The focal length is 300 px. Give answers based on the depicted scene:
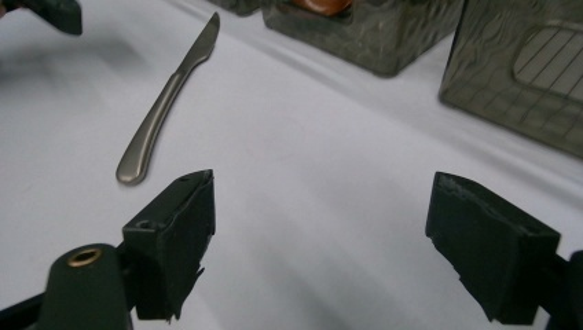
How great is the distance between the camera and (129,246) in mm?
63

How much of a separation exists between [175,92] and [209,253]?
0.14 metres

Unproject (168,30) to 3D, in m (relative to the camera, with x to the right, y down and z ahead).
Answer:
(-0.130, -0.142, 0.315)

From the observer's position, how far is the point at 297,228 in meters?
0.15

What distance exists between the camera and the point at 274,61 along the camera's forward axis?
0.821 feet

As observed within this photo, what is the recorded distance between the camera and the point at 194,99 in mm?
231

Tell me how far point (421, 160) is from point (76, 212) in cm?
20.2

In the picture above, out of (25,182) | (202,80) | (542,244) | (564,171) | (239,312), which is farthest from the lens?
(202,80)

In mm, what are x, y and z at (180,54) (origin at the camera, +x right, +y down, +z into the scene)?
(-103, -104, 280)

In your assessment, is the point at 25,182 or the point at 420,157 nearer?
the point at 420,157

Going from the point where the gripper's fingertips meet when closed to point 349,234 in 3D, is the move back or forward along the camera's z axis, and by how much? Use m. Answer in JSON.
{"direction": "forward", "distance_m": 0.031}

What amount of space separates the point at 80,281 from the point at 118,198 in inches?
5.51

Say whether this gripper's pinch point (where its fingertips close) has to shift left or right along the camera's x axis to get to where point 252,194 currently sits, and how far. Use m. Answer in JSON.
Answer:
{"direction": "left", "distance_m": 0.030}

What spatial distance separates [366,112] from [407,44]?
2.33 inches

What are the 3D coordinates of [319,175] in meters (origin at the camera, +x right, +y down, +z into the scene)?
(0.016, 0.006, 0.169)

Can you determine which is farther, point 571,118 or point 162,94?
point 162,94

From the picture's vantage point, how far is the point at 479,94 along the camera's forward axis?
6.70 inches

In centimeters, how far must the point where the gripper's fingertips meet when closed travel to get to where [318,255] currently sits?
4.4

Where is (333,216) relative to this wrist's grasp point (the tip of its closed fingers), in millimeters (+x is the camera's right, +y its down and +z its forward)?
(13, 19, 38)

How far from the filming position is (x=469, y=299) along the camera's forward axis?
0.389 ft

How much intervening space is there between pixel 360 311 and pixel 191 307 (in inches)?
2.88

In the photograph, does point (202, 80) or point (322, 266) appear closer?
point (322, 266)

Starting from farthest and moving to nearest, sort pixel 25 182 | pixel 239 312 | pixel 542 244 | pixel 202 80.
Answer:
pixel 202 80 → pixel 25 182 → pixel 239 312 → pixel 542 244

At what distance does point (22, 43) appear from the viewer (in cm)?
34.7

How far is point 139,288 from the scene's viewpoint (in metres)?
0.07

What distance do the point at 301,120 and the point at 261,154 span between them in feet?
0.12

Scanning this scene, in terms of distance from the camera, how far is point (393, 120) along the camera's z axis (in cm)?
18.8
